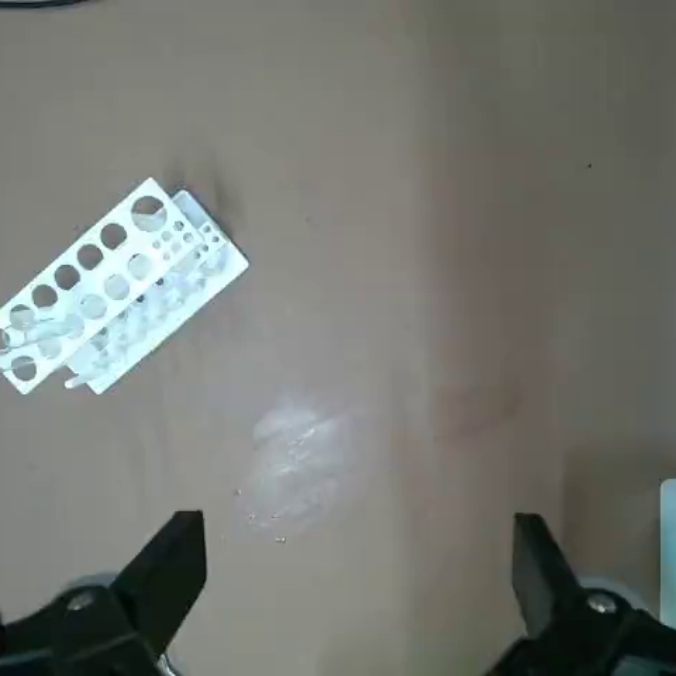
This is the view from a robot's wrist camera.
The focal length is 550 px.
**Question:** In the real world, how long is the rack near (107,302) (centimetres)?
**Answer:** 24.0 cm

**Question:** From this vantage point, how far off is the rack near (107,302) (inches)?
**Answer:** 19.0 in

